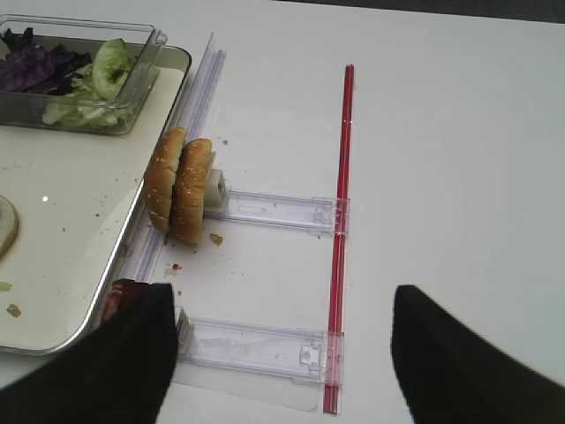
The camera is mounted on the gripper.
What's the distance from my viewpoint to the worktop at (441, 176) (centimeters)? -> 43.8 centimetres
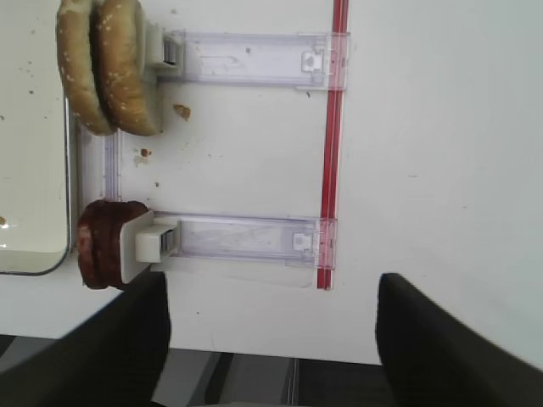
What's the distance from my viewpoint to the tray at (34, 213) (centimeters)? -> 32.1 centimetres
